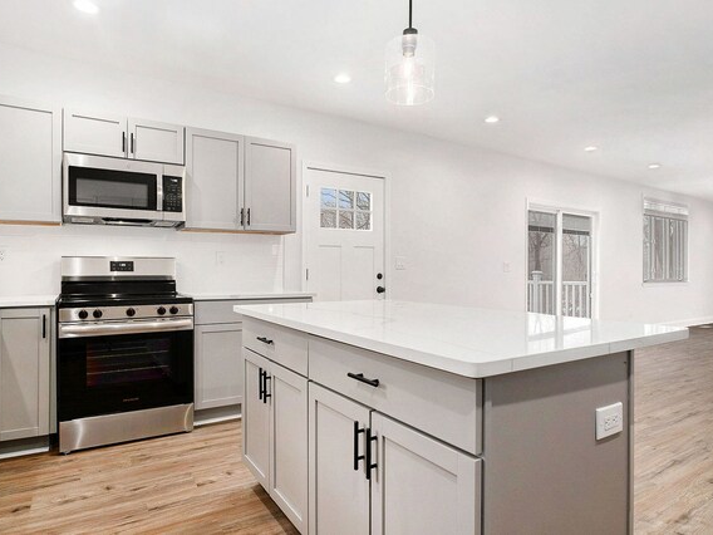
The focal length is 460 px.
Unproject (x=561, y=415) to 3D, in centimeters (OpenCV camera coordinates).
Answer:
(53, 38, 122)

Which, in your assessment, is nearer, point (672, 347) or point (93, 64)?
point (93, 64)

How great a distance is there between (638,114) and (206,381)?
457cm

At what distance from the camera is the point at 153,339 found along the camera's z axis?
10.0ft

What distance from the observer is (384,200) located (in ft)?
16.0

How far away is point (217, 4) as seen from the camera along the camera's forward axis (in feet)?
8.59

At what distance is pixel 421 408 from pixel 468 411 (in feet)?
0.54

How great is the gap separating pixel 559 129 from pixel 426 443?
470 cm

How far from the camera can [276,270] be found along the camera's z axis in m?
4.16

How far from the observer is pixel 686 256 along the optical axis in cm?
918

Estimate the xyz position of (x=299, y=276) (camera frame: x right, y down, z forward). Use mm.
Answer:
(-533, 87, 4287)

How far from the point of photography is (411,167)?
5106mm

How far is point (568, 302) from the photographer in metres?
6.97

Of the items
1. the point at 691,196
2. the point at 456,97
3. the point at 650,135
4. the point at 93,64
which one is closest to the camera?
the point at 93,64

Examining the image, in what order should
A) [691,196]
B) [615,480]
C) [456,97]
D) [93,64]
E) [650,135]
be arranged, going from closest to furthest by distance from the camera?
[615,480] → [93,64] → [456,97] → [650,135] → [691,196]

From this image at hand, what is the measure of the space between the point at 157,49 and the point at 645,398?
4.71 m

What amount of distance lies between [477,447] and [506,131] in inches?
182

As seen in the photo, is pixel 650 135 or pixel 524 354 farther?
pixel 650 135

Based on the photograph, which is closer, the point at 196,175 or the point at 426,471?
the point at 426,471

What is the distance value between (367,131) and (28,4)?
2.94m

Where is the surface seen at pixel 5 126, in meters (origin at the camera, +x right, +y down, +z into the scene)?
(-2.19, -0.88, 2.82)

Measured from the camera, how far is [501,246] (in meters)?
6.00

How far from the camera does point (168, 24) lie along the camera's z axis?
2827mm
